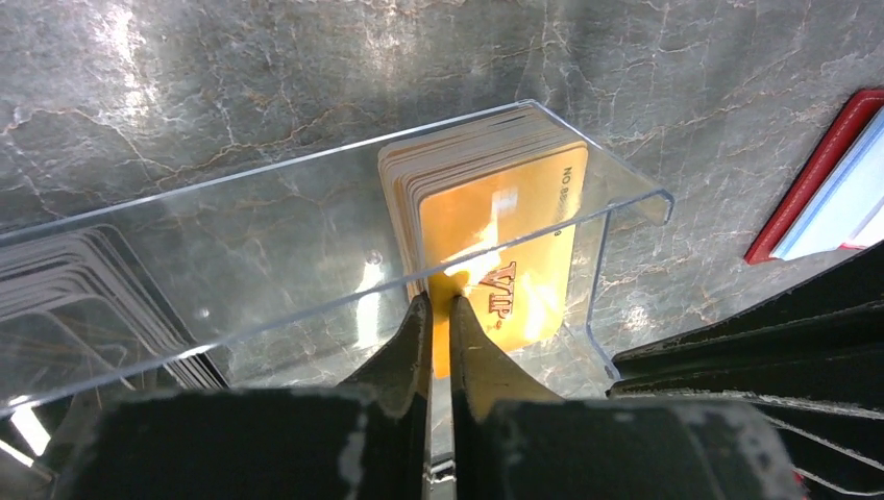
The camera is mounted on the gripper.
[request] remaining TCP advance to the red leather @ column 863, row 104? [centimeters] Round it.
[reply] 11
[request] Is the red leather @ column 863, row 104 leftwards compared to the claw?
[reply] No.
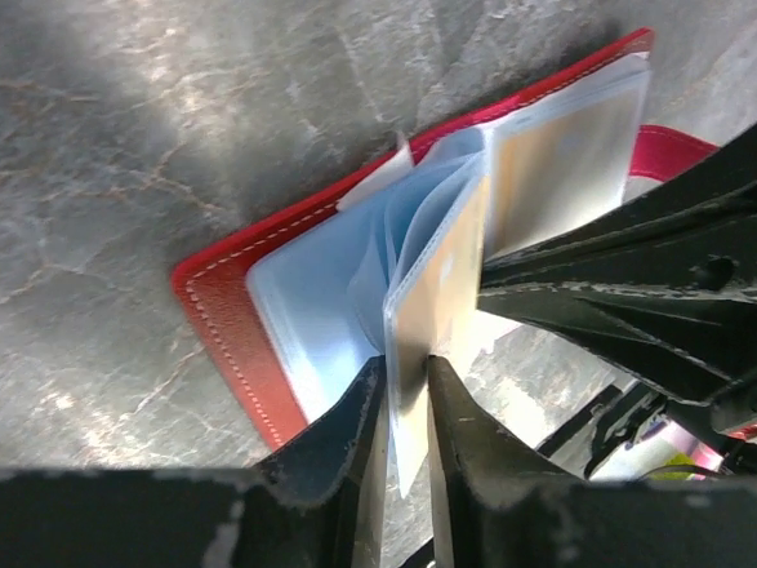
[request] Is the red card holder @ column 210, row 274 leftwards compared to the claw?
[reply] Yes.
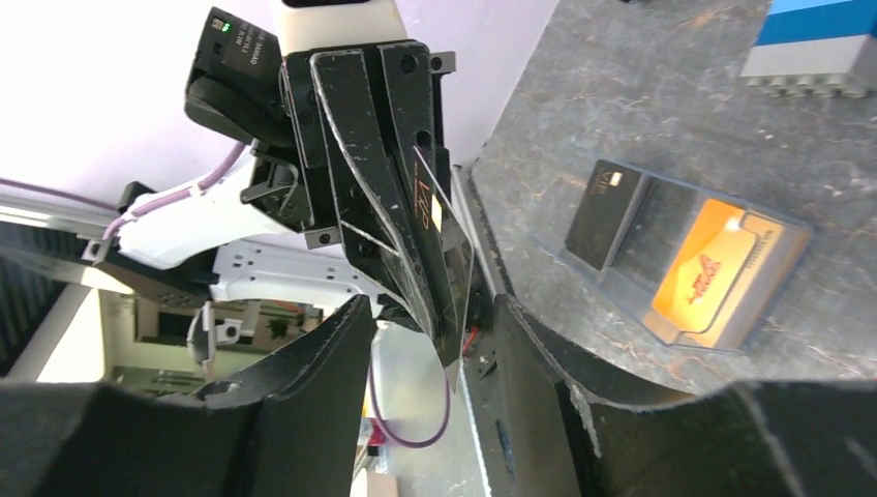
[request] Is the black card @ column 613, row 192 leftwards compared to the claw?
[reply] No.
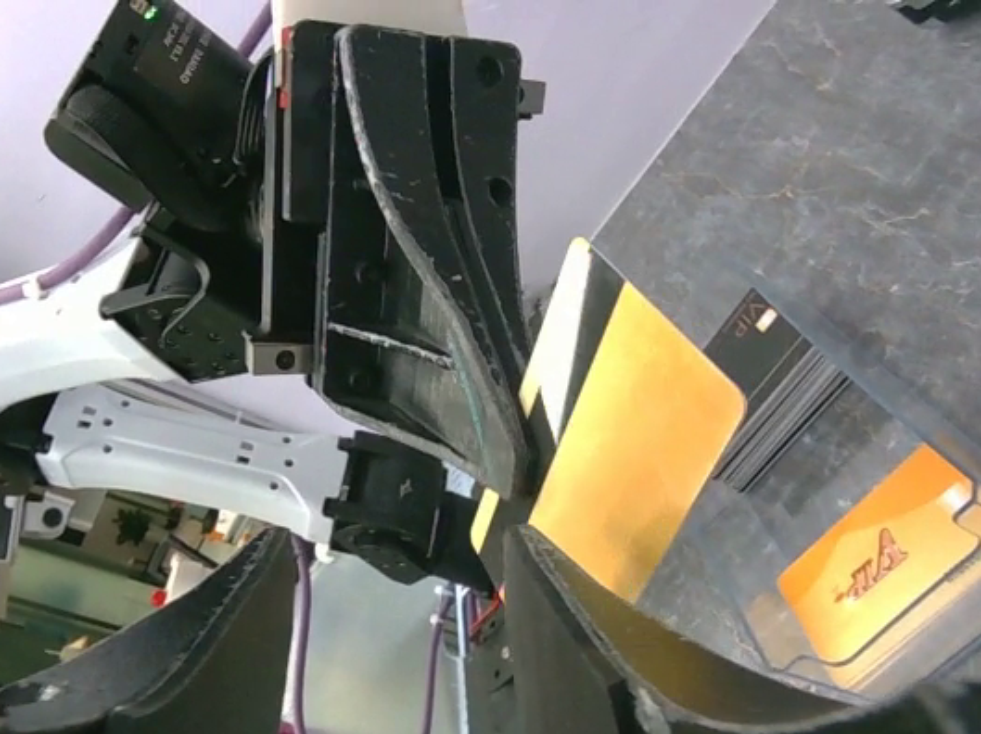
[request] Is the orange-gold card @ column 898, row 542 leftwards compared to the claw?
[reply] No.
